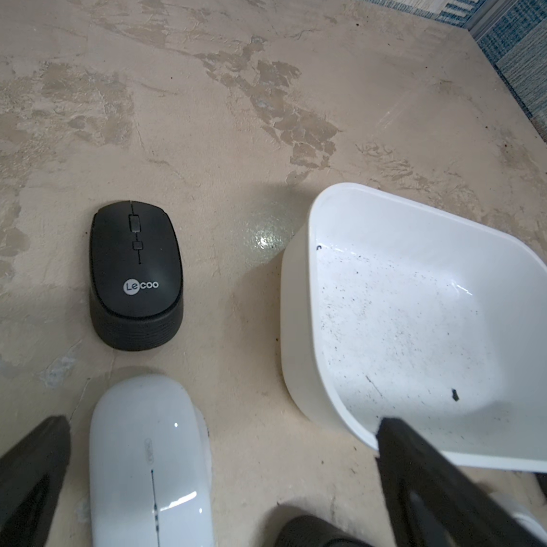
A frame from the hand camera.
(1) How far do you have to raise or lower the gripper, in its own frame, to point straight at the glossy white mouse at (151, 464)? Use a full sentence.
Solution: In the eye-in-hand camera, the up/down gap between the gripper's aim and the glossy white mouse at (151, 464) is 6.8 cm down.
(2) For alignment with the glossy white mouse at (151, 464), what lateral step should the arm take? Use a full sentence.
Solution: Seen from the wrist camera, the glossy white mouse at (151, 464) is offset from the fingertips by 3.8 cm to the left.
